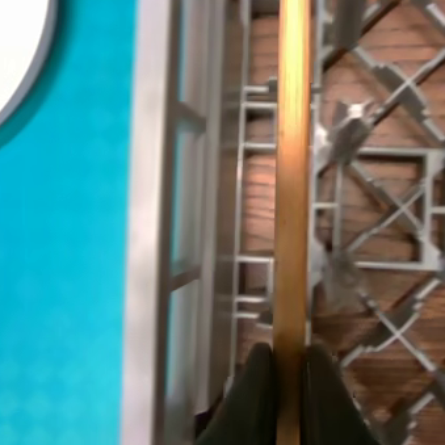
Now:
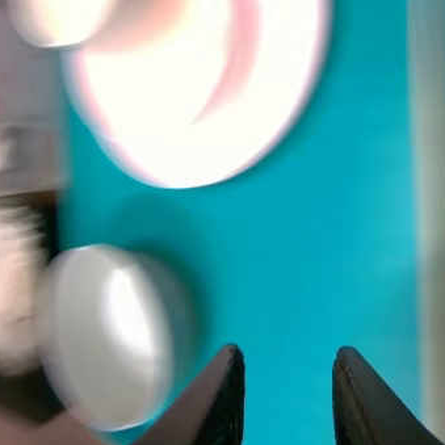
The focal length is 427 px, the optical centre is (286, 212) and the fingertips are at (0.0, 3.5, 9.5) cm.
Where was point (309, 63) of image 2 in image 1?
[34, 54]
